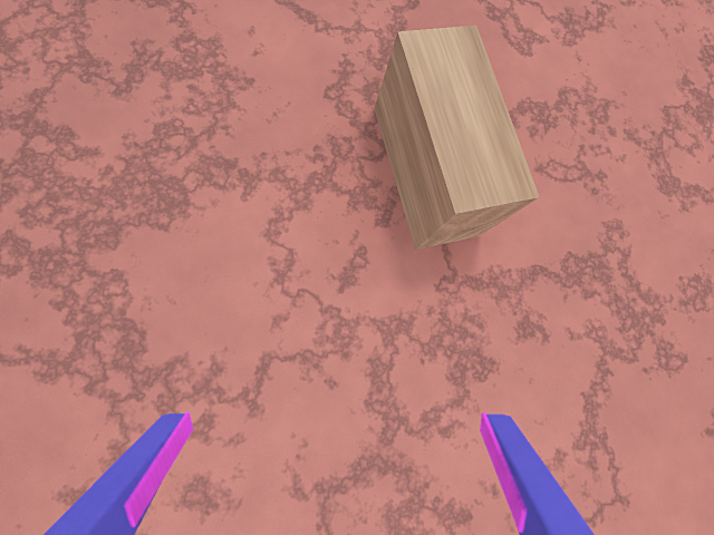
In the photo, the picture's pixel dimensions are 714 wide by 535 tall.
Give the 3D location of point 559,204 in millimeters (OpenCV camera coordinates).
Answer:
(177, -55, 318)

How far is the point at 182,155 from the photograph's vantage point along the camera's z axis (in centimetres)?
27.7

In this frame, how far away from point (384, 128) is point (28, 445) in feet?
1.061

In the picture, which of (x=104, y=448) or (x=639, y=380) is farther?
(x=639, y=380)

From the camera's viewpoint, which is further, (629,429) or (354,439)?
(629,429)

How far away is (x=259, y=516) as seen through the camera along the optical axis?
231 millimetres

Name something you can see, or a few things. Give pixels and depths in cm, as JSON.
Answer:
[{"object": "block", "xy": [450, 137], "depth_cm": 22.4}]

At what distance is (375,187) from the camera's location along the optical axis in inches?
11.61

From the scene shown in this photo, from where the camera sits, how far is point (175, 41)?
29.8 cm

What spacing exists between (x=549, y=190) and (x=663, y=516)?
0.264 meters

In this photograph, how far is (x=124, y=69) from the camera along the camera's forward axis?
0.936ft

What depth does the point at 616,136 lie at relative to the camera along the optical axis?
345 mm

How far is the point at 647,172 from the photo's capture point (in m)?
0.341

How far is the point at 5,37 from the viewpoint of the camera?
277 mm

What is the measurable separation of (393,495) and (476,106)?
0.861ft

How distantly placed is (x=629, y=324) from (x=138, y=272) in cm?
38.3

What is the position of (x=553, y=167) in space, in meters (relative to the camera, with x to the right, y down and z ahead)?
(0.176, -0.089, 0.326)
